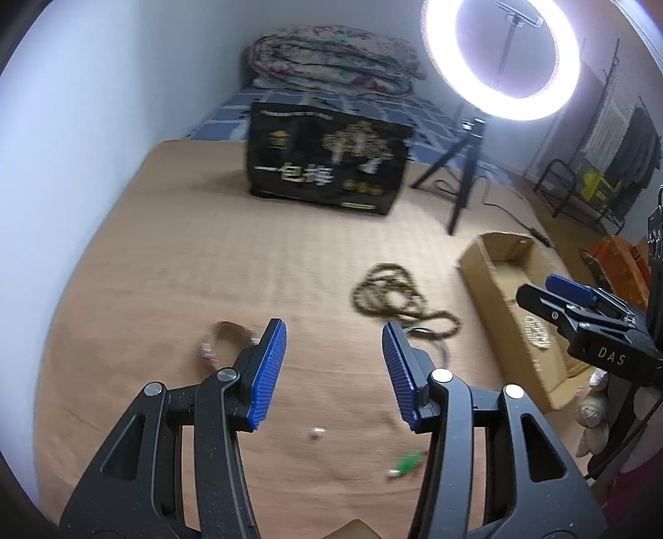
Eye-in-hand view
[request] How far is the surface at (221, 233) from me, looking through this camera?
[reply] 0.319 metres
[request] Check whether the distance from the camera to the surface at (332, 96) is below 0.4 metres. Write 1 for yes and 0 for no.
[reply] 0
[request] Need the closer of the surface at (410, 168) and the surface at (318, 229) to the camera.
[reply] The surface at (318, 229)
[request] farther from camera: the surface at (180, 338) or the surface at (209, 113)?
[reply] The surface at (209, 113)
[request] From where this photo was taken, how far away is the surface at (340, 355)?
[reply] 0.245 metres
